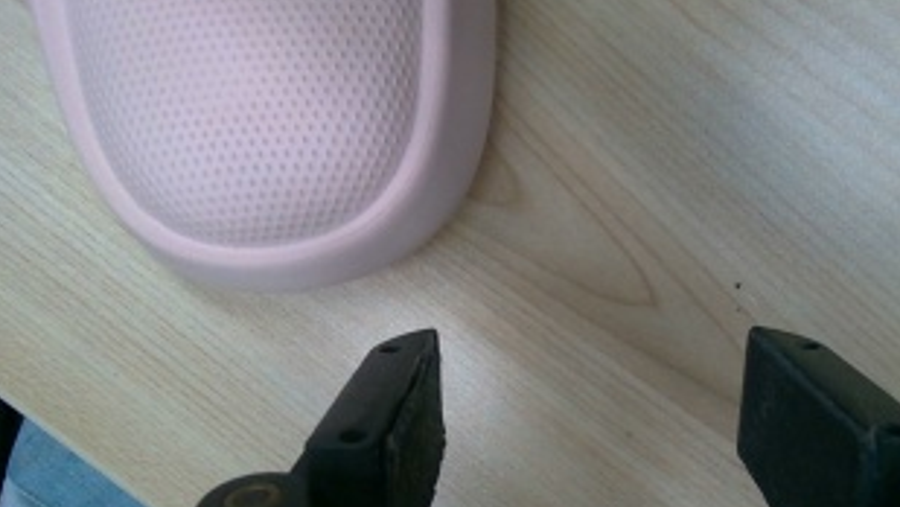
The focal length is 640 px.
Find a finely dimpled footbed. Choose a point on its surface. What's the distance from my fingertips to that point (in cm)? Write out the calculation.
Where the fingertips would meet: at (590, 365), depth ≈ 11.2 cm
Finely dimpled footbed: at (269, 100), depth ≈ 11.4 cm
Ahead = object depth - fingertip depth = 11.4 - 11.2 = 0.2 cm
Right of the fingertips ≈ -5.8 cm
Down from the fingertips ≈ -4.8 cm
Distance = √(ahead² + right² + down²) = √(0.2² + (-5.8)² + (-4.8)²) = 7.5 cm
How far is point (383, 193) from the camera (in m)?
0.122
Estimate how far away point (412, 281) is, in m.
0.150
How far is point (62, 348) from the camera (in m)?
0.155
